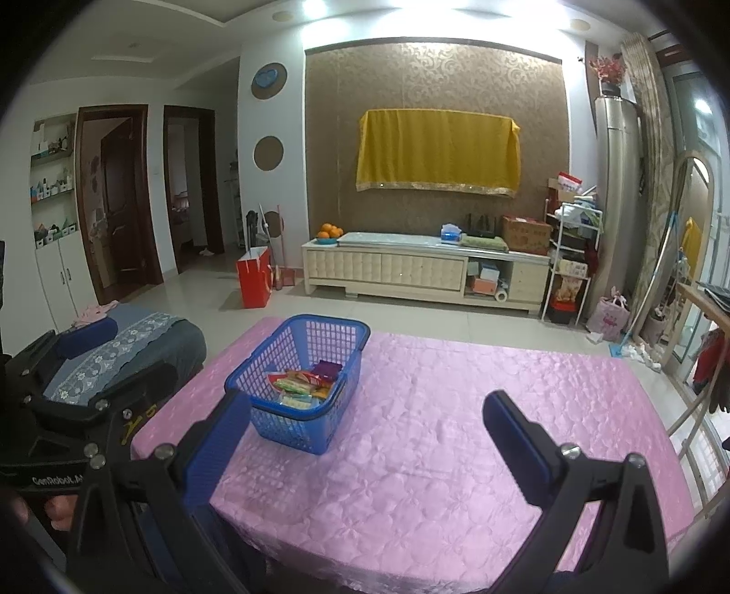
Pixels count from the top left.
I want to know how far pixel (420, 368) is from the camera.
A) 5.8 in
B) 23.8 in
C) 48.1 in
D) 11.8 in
B

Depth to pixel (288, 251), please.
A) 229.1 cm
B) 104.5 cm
A

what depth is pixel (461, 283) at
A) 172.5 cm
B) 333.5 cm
A

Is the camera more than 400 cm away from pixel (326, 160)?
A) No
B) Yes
A

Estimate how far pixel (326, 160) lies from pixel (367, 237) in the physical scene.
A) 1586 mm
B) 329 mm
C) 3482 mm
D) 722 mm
D

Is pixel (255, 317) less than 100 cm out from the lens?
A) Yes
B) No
B

